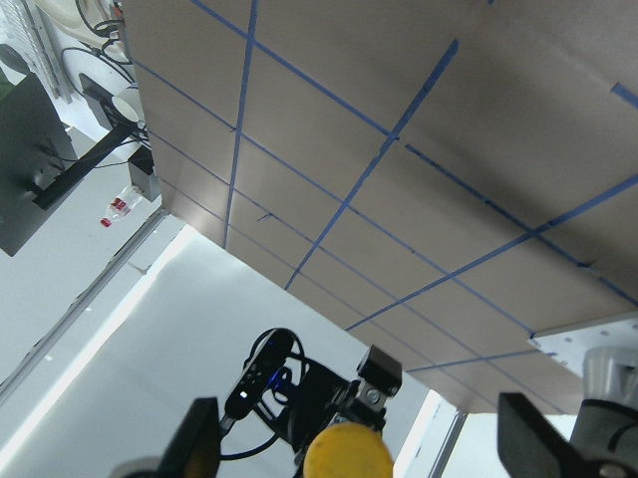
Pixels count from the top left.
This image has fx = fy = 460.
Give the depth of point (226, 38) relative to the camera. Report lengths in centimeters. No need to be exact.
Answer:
67
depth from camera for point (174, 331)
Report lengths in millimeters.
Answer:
2391
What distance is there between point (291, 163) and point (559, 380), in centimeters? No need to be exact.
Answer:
71
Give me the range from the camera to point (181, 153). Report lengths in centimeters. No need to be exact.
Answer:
108
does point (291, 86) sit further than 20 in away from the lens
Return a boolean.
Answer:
True
